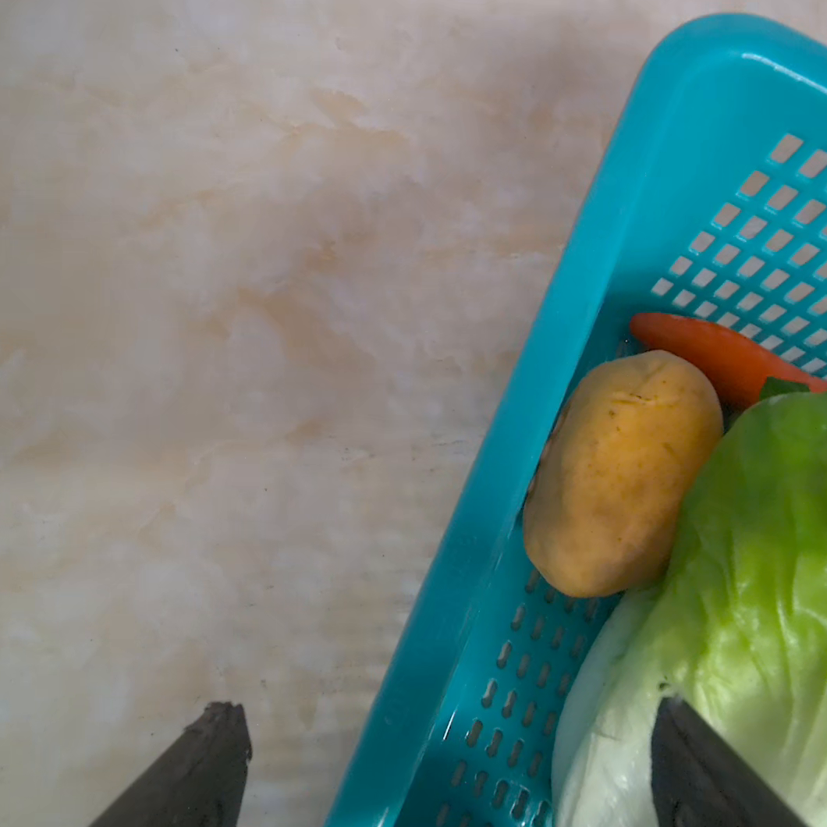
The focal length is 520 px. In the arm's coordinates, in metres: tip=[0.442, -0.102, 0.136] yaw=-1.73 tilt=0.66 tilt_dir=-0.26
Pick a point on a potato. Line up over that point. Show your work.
Potato: at (640, 427)
Going straight down, the gripper lands at: (430, 702)
Gap right in the image ≈ 0.070 m
Gap up in the image ≈ 0.066 m
Image right, in the arm's axes = (cos(yaw), sin(yaw)) = (cos(-1.73), sin(-1.73)) = (-0.159, -0.987)
Image up, in the arm's axes = (-sin(yaw), cos(yaw)) = (0.987, -0.159)
Move = gap right × image right + gap up × image up = 0.070 × (-0.159, -0.987) + 0.066 × (0.987, -0.159) = (0.054, -0.080) m
Goal = tip + move = (0.442, -0.102) + (0.054, -0.080) = (0.496, -0.182) m
Length of the move = √(0.054² + (-0.080)²) = 0.097 m
Lined up before moving (within 0.02 m)? 0.097 ≥ 0.02, so no
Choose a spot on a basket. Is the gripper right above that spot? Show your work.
Basket: at (806, 206)
Going straight down, the gripper lands at: (430, 702)
Gap right in the image ≈ 0.138 m
Gap up in the image ≈ 0.144 m
Image right, in the arm's axes = (cos(yaw), sin(yaw)) = (cos(-1.73), sin(-1.73)) = (-0.159, -0.987)
Image up, in the arm's axes = (-sin(yaw), cos(yaw)) = (0.987, -0.159)
Move = gap right × image right + gap up × image up = 0.138 × (-0.159, -0.987) + 0.144 × (0.987, -0.159) = (0.120, -0.159) m
Goal = tip + move = (0.442, -0.102) + (0.120, -0.159) = (0.562, -0.261) m
Length of the move = √(0.120² + (-0.159)²) = 0.199 m
Lined up (within 0.02 m)? 0.199 ≥ 0.02, so no
